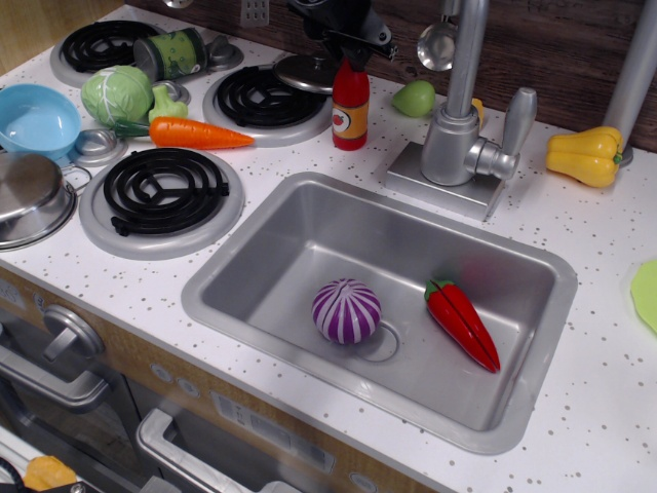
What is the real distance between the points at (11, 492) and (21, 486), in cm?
0.4
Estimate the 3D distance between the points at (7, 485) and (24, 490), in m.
0.008
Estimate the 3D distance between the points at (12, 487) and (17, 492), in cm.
0.4
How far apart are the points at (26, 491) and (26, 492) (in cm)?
0.0
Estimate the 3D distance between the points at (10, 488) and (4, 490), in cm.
0.2
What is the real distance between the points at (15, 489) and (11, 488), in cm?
0.2
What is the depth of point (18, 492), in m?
0.261
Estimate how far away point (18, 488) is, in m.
0.262
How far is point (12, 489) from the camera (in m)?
0.262
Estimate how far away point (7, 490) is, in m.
0.262
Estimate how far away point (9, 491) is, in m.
0.261
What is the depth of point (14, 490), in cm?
26.2
